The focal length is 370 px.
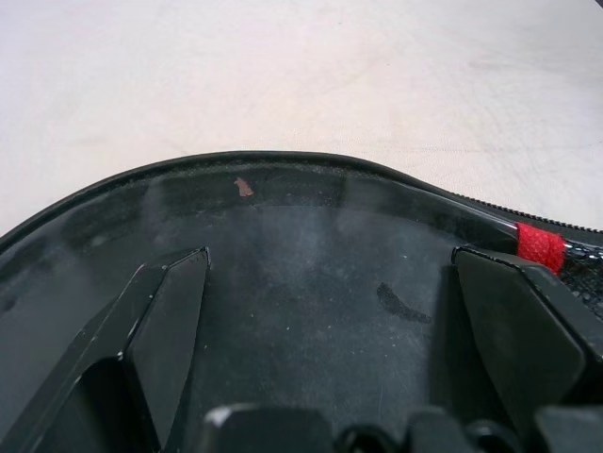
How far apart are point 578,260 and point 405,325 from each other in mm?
46

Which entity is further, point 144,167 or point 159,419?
point 144,167

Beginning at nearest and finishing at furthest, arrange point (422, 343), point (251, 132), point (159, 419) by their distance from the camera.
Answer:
1. point (159, 419)
2. point (422, 343)
3. point (251, 132)

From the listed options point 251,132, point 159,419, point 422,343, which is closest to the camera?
point 159,419

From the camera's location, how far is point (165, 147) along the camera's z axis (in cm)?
15.2

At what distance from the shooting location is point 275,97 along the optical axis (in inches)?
6.66

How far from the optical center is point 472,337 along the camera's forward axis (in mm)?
92

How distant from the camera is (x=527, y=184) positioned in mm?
134

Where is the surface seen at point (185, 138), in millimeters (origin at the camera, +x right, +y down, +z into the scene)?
(-49, -37, 155)

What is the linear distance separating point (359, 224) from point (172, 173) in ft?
0.209

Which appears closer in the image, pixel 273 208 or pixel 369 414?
pixel 369 414

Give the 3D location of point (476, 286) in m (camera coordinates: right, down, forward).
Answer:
(0.043, 0.015, 0.091)

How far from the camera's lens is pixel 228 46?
200 mm

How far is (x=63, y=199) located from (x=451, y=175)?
0.436 ft

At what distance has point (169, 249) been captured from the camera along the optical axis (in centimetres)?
11.1

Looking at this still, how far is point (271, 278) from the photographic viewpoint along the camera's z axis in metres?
0.104

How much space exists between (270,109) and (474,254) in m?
0.108

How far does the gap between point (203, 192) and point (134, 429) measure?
74 millimetres

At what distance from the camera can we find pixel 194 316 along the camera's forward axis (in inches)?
3.59

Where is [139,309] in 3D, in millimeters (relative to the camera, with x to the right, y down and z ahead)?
(-28, 14, 64)

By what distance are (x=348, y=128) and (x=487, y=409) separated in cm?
11.2

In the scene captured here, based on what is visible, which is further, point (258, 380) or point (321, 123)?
point (321, 123)

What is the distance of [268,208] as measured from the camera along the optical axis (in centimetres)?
11.7
